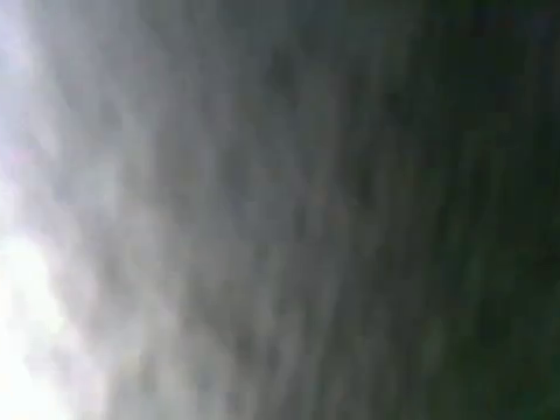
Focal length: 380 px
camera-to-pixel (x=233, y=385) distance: 1.6 cm
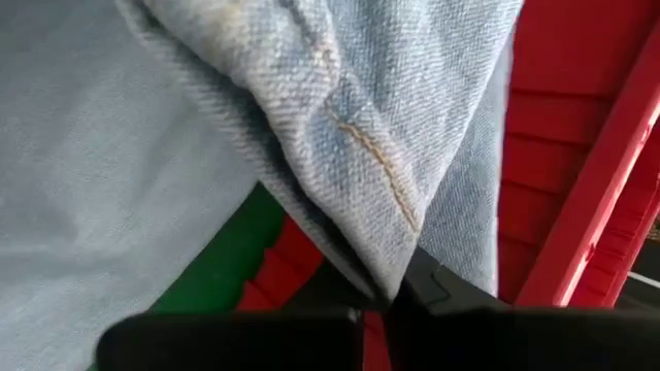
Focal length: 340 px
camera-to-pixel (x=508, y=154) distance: 18.8 cm
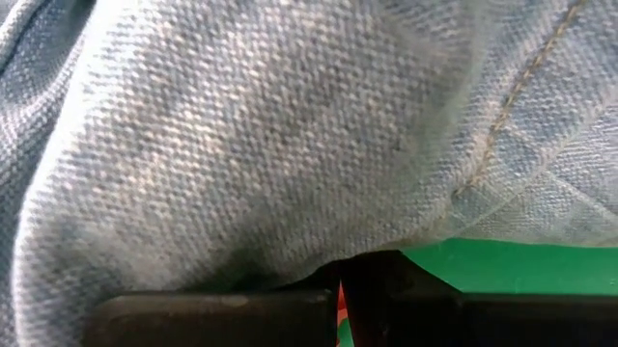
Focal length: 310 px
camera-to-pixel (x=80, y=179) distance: 5.6 cm
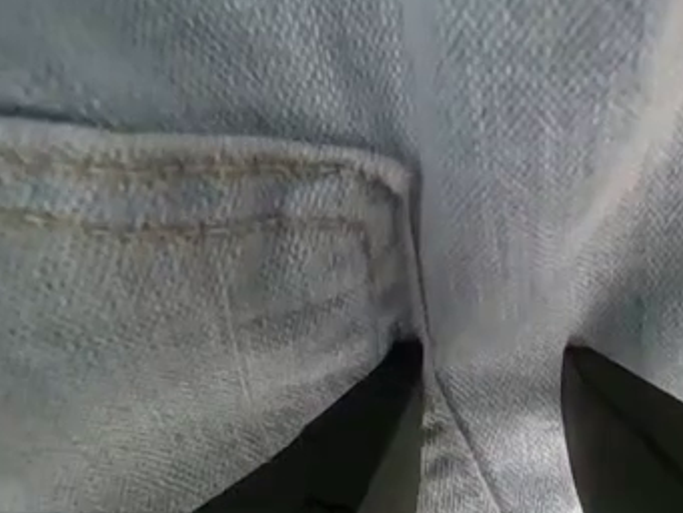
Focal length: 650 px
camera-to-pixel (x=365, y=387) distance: 8.7 cm
